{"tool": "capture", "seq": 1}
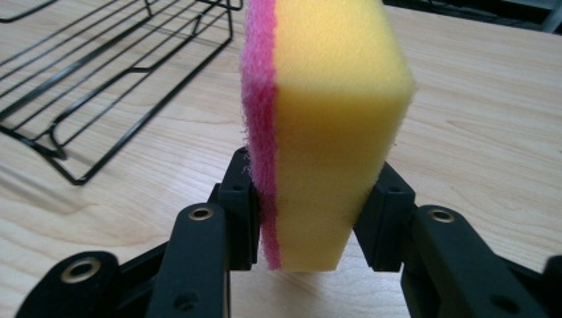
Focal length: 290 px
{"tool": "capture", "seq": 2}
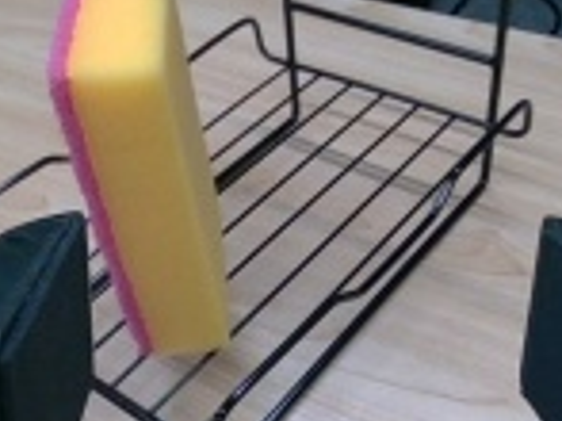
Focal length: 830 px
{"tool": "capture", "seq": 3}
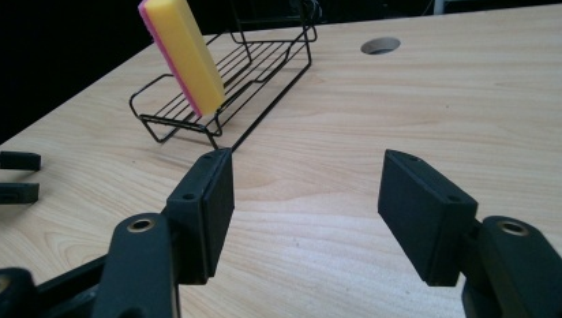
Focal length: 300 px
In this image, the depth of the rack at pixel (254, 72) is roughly four hundred thirty-three millimetres.
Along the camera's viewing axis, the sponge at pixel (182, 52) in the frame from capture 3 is two hundred sixty millimetres out.
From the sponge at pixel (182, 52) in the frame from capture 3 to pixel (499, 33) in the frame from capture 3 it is three hundred forty-seven millimetres.
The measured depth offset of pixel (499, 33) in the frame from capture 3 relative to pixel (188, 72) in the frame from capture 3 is sixty-two millimetres.
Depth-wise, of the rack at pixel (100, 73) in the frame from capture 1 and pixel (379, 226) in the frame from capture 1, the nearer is pixel (379, 226) in the frame from capture 1.
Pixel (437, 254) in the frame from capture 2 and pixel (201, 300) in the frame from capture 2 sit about one hundred twenty-eight millimetres from each other.
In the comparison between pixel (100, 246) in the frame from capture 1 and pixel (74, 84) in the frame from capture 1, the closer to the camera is pixel (100, 246) in the frame from capture 1.
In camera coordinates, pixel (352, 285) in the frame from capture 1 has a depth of one hundred fifty-one millimetres.
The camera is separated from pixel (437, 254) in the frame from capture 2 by three hundred forty-six millimetres.
